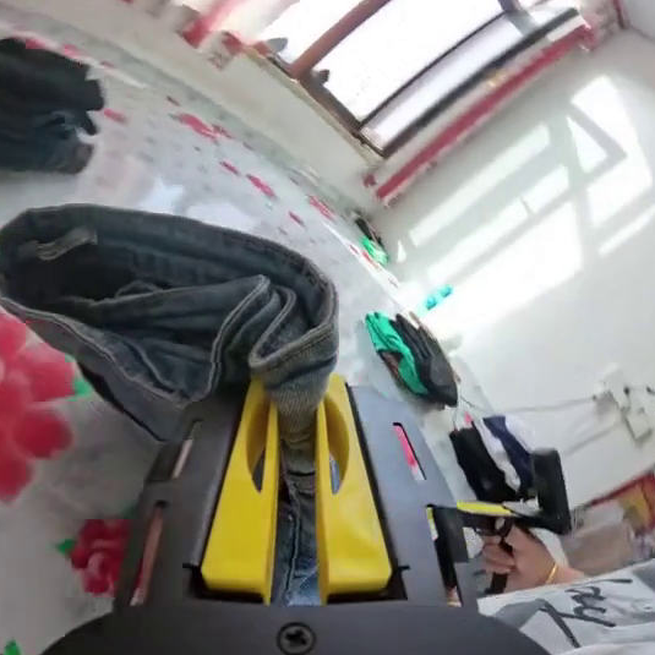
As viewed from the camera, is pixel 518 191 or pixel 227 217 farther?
pixel 518 191

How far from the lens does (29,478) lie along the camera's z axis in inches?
7.66

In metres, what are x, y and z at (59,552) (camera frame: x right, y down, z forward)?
(-0.203, 0.164, 0.172)

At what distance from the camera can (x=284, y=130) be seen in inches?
66.98

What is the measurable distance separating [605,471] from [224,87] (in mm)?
2444

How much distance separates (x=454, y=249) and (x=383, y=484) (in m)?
2.016

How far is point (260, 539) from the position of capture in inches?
2.41

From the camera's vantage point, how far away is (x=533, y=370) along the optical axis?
4.808ft

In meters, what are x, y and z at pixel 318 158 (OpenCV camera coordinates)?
(-0.039, -0.989, 1.905)

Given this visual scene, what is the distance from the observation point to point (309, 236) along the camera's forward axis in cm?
125.5

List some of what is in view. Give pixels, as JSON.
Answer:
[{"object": "light blue jeans", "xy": [165, 303]}]

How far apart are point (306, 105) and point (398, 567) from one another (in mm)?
1982

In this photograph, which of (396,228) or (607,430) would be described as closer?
(607,430)

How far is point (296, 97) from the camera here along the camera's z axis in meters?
1.570

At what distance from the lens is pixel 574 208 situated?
1490mm

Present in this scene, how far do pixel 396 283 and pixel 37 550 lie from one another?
1922 mm

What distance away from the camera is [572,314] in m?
1.408

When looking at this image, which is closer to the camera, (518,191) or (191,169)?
(191,169)
